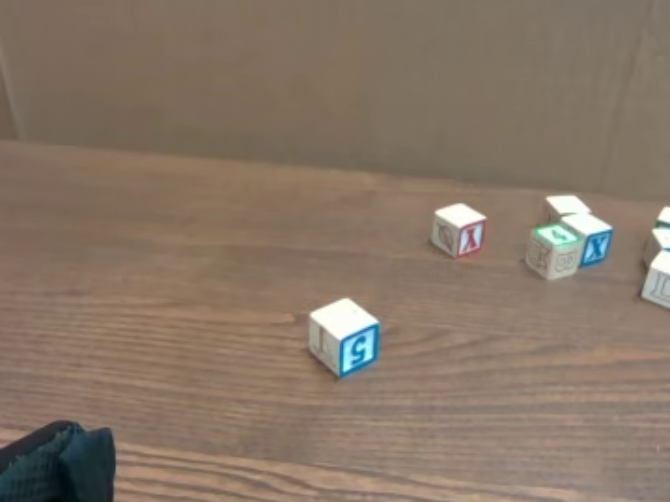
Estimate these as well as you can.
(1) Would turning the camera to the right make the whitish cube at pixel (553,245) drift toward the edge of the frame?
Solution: no
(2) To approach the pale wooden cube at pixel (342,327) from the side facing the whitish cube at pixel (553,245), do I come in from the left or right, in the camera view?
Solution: right
